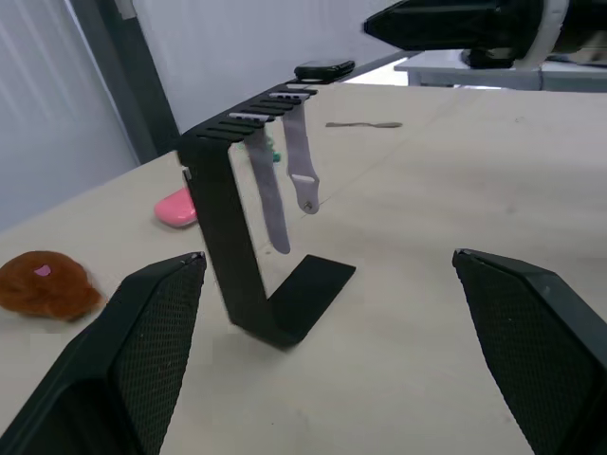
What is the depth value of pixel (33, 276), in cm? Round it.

Approximately 36 cm

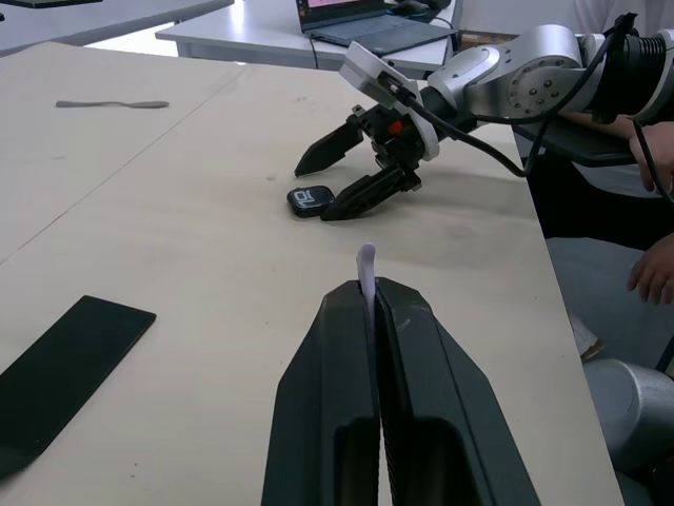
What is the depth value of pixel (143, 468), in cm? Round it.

Approximately 19 cm

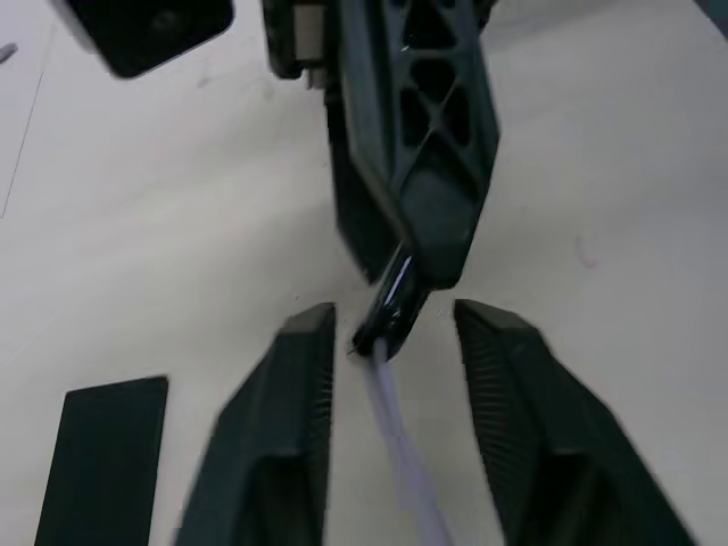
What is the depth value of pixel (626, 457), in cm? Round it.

Approximately 6 cm

